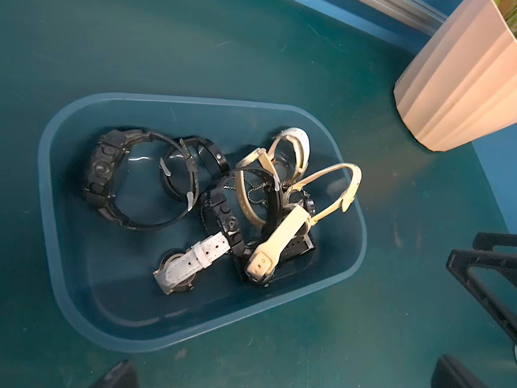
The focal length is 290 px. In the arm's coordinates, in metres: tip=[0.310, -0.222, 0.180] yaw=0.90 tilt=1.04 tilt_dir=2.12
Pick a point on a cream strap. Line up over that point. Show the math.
Cream strap: at (341, 203)
Going straight down, the gripper lands at: (174, 352)
Offset right in the image ≈ 0.119 m
Offset up in the image ≈ 0.115 m
Image right, in the arm's axes = (cos(yaw), sin(yaw)) = (cos(0.90), sin(0.90)) = (0.622, 0.783)
Image up, in the arm's axes = (-sin(yaw), cos(yaw)) = (-0.783, 0.622)
Move = offset right × image right + offset up × image up = 0.119 × (0.622, 0.783) + 0.115 × (-0.783, 0.622) = (-0.016, 0.165) m
Goal = tip + move = (0.310, -0.222) + (-0.016, 0.165) = (0.294, -0.057) m
Distance to move = √((-0.016)² + 0.165²) = 0.166 m
Lined up to begin with (within 0.02 m)? 0.166 ≥ 0.02, so no
